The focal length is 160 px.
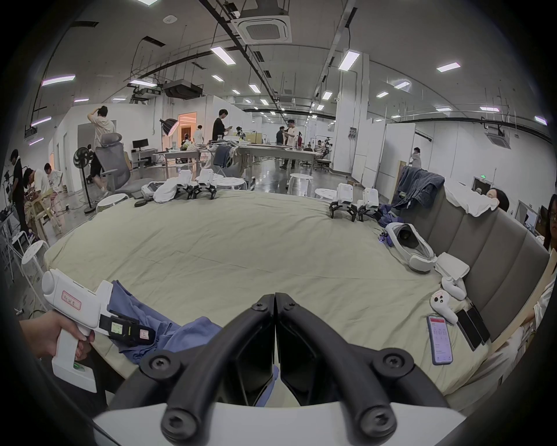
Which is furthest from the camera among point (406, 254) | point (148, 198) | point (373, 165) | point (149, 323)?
point (373, 165)

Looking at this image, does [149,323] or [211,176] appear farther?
[211,176]

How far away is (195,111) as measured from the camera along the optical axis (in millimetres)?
5524

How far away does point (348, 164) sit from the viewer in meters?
5.437

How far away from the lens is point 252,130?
21.413 feet

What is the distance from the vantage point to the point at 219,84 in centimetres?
523.2

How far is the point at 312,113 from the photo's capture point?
19.784ft

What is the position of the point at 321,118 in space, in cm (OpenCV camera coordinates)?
(183.4, -449.9, 602.6)

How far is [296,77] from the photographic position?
5.426 m

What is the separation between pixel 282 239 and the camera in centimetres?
62.3

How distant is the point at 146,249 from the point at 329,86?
784.3cm

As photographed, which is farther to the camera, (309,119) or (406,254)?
(309,119)

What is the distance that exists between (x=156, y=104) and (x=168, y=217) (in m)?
8.137

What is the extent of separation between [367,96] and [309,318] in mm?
7090

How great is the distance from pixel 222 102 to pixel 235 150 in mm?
5811

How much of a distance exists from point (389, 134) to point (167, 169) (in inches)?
190.55

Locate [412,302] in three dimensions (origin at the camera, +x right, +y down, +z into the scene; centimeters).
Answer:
(40.4, 23.8, 34.9)

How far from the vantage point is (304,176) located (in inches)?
79.59

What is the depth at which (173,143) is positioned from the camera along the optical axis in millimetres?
2441

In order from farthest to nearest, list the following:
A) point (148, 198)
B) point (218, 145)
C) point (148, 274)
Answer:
point (218, 145)
point (148, 198)
point (148, 274)

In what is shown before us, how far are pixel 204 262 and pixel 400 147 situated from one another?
384.4cm

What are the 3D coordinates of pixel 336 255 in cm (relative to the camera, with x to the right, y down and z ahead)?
(20.5, 11.3, 56.0)

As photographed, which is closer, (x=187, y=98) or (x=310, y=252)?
(x=310, y=252)
